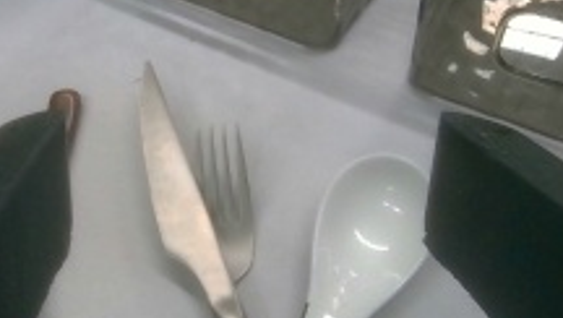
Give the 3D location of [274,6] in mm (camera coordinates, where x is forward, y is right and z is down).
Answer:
(279, -4, -76)

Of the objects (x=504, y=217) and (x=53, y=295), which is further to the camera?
(x=53, y=295)

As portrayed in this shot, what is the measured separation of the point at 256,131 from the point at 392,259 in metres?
0.09

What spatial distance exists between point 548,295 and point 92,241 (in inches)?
7.48

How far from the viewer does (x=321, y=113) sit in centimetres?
26.8

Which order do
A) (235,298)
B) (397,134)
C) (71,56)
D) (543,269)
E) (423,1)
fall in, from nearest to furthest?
(543,269), (235,298), (423,1), (397,134), (71,56)

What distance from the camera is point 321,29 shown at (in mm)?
278

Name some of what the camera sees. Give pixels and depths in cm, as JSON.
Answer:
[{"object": "fork", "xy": [228, 178], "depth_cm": 24.7}, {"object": "knife", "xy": [175, 186], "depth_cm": 22.8}, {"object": "white spoon", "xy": [355, 246], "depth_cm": 21.6}]

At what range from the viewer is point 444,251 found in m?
0.10

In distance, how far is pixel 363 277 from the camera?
209 mm

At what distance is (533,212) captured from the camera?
0.265 ft

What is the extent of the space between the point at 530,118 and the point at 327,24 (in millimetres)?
96

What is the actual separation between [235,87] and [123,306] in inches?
4.62

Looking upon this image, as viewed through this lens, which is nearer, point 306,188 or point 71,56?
point 306,188

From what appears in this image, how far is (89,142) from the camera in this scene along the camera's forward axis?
0.858 feet

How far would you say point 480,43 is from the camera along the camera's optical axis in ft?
0.77

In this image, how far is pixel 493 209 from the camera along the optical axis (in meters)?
0.09

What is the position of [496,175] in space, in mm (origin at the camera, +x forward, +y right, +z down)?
(87, 30, 2)
